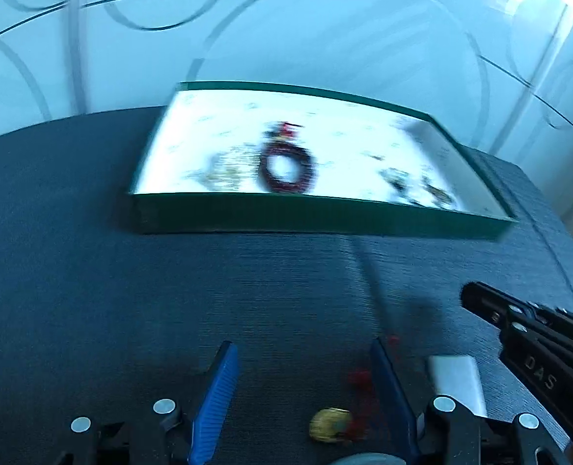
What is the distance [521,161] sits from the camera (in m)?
0.528

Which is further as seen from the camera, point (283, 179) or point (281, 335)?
point (283, 179)

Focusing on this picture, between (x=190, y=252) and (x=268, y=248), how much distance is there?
0.164 ft

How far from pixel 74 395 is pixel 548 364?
21.7 cm

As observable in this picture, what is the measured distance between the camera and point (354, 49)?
13.36 inches

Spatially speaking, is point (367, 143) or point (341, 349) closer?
point (341, 349)

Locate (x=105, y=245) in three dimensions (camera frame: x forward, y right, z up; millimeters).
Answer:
(174, -121, -5)

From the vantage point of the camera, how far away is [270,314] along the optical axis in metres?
0.160

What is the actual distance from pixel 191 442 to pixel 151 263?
13.1 centimetres

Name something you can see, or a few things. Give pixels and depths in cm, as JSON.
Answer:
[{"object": "white card", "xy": [456, 379], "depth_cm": 14.1}, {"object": "green tray", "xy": [301, 225], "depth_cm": 20.3}]

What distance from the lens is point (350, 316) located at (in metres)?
0.167

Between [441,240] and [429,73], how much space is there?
11.54 inches

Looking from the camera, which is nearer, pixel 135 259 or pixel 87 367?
pixel 87 367

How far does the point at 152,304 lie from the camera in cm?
15.2

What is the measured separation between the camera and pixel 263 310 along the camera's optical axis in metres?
0.161

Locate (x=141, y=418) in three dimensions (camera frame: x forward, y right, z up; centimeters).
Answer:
(6.0, -3.9, -4.6)

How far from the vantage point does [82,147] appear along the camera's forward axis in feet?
0.822

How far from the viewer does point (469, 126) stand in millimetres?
441
